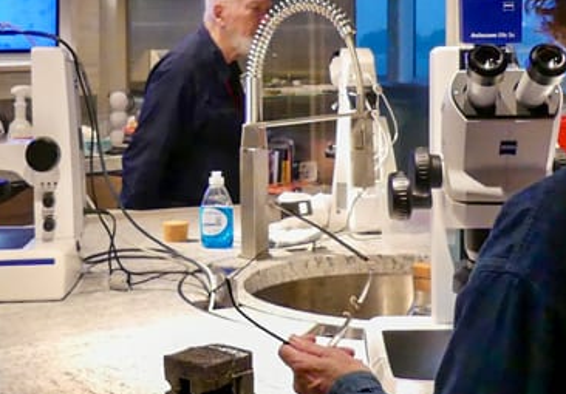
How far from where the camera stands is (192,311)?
1.99 meters

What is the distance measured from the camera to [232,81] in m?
3.88

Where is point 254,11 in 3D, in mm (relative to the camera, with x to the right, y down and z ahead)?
(-100, -651, 3903)

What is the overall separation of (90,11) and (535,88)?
147 inches

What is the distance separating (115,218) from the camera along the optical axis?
2871 millimetres

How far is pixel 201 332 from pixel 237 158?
1.98m

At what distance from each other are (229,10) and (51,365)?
2416 mm

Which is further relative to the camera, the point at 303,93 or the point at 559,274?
the point at 303,93

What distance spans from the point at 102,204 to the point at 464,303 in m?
3.66

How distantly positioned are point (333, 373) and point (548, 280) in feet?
1.50

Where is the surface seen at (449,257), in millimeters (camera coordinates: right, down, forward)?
(267, 96, 1835)

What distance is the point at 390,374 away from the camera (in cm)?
149

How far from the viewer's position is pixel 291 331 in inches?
73.7

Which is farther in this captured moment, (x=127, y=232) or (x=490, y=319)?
(x=127, y=232)

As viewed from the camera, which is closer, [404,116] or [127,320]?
[127,320]

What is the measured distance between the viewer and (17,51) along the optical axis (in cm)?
466

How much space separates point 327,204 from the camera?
272 centimetres

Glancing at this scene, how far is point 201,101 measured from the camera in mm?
3742

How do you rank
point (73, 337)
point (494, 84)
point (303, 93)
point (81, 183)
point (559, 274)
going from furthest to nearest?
point (303, 93) > point (81, 183) > point (73, 337) > point (494, 84) > point (559, 274)

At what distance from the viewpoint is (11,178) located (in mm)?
2343

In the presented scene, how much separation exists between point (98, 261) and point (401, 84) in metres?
3.50

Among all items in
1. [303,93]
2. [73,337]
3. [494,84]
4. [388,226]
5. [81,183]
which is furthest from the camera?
[303,93]

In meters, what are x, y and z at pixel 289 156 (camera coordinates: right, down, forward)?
(0.03, -0.18, 4.92)
